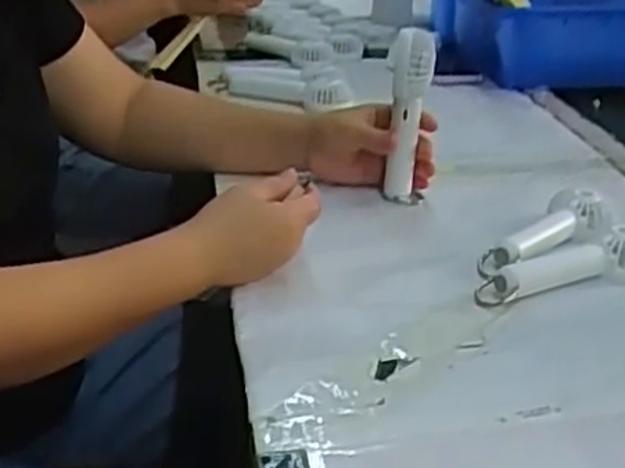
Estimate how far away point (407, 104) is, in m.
0.735
